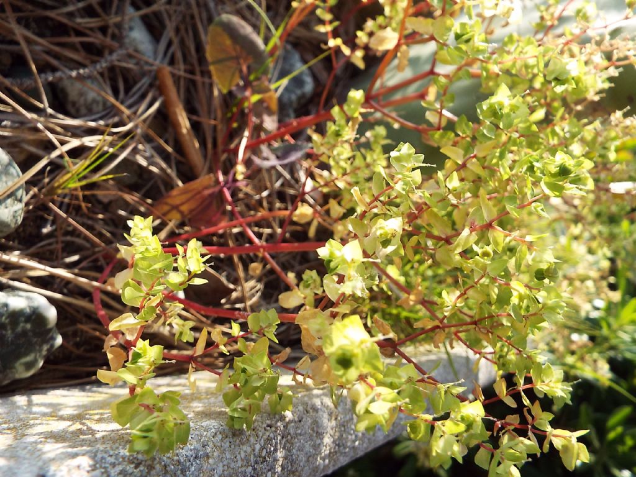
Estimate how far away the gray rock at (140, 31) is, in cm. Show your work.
Edge pixels: (126, 11), (156, 59)
Real size ≈ 3.4 cm
Size in the image = √((156 − 126)² + (59 − 11)²) = 57 px
Focal length ≈ 530 px
Distance = focal length × real size ÷ size in the image = 530 × 3.4 ÷ 57 = 31.6 cm
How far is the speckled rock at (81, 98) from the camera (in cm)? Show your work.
Edge pixels: (58, 92), (108, 92)
Real size ≈ 2.8 cm
Size in the image = 108 − 58 = 50 px
Distance = focal length × real size ÷ size in the image = 530 × 2.8 ÷ 50 = 29.7 cm
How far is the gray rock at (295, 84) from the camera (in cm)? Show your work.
Edge pixels: (286, 43), (295, 117)
Real size ≈ 5.2 cm
Size in the image = √((295 − 286)² + (117 − 43)²) = 75 px
Distance = focal length × real size ÷ size in the image = 530 × 5.2 ÷ 75 = 36.7 cm
